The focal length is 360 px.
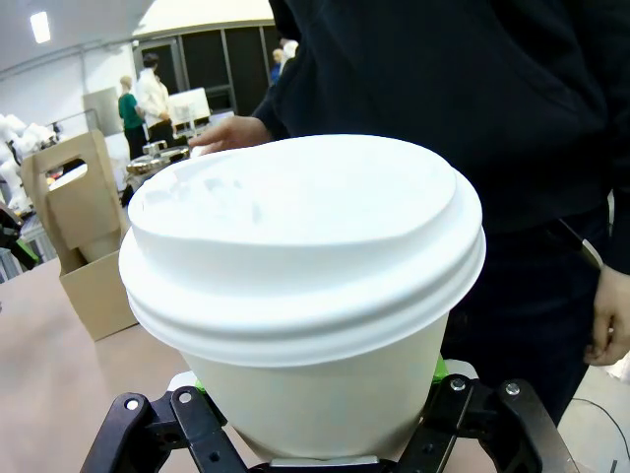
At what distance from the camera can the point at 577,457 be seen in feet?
2.543

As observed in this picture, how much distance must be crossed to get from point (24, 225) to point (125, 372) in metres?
1.983

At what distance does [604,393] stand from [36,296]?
1.688 meters

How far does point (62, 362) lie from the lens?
12.91 inches

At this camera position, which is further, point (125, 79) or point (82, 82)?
point (82, 82)

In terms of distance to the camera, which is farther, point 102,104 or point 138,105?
point 102,104

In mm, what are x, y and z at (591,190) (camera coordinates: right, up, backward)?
(234, 46, -238)

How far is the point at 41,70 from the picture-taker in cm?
410.1

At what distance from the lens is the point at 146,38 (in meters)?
4.983

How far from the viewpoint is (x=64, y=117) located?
15.223 ft

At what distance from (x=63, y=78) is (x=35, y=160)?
6.176 meters

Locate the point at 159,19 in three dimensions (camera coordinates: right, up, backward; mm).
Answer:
(-2616, 3804, -4808)

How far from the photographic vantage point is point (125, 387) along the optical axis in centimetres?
29.0

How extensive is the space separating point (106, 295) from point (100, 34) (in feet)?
20.220

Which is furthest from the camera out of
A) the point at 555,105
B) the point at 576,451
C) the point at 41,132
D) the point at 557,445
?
the point at 41,132

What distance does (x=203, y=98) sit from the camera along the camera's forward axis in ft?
15.152

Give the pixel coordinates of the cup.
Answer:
[306, 286]

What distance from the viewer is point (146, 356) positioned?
0.332 meters
